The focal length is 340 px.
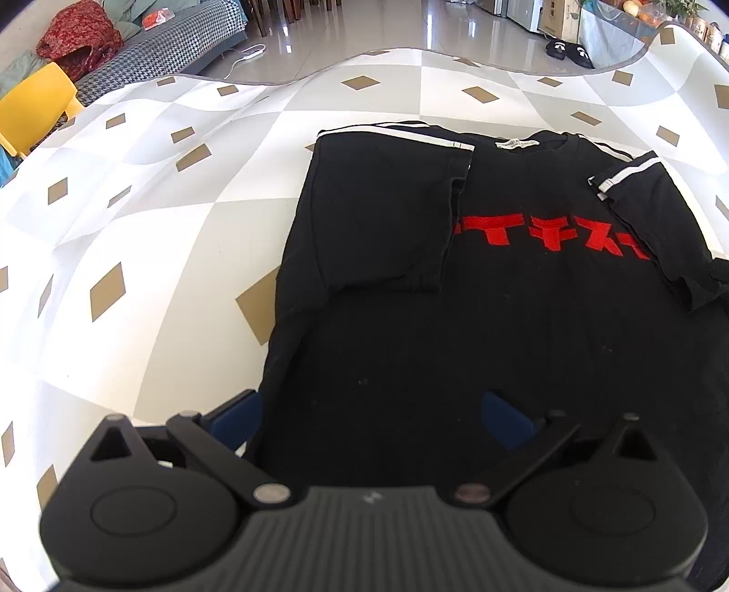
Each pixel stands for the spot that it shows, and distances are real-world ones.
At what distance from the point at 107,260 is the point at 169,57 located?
1269mm

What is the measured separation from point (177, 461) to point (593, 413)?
201 millimetres

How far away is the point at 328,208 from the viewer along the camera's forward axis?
237 mm

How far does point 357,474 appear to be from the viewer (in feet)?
0.503

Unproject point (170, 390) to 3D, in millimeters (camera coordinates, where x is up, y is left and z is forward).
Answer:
(-50, 131, 189)

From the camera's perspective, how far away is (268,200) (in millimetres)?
264

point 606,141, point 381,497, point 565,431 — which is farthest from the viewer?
point 606,141

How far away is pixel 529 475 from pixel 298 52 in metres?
1.835

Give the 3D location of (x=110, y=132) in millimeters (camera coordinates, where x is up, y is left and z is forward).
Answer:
(344, 496, 429)

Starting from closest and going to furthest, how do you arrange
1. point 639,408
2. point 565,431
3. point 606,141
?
point 565,431, point 639,408, point 606,141

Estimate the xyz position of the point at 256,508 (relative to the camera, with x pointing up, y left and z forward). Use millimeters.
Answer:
(-38, 23, 56)

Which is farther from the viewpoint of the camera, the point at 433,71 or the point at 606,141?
the point at 433,71

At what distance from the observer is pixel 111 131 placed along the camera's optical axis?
1.413ft

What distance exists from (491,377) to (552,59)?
1.942 m

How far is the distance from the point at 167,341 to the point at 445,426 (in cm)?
18.9

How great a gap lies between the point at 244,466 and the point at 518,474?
0.063m

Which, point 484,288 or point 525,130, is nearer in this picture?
point 484,288

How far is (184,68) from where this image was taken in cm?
99.7

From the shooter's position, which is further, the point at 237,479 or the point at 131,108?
the point at 131,108

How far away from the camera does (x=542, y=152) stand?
26.0 cm

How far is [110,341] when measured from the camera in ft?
0.686

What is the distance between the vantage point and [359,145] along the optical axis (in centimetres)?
26.4

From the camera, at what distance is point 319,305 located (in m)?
0.200
